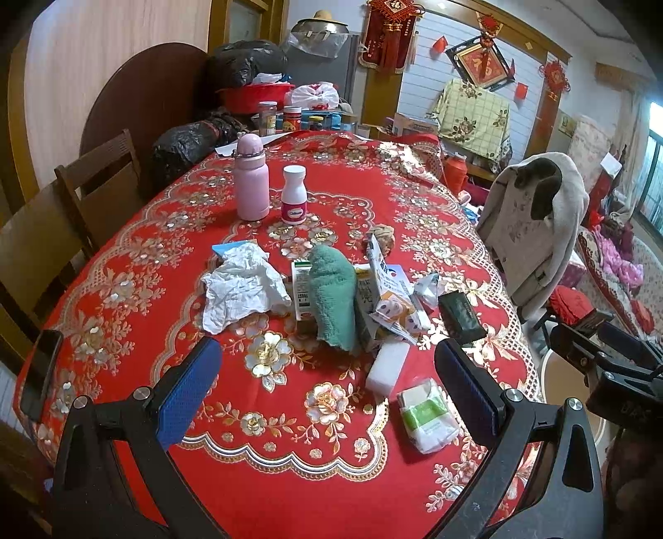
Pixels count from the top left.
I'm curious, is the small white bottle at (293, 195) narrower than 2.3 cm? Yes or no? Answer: No.
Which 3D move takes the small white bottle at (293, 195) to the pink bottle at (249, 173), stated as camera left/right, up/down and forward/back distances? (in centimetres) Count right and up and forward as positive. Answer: [-7.8, 3.8, -2.9]
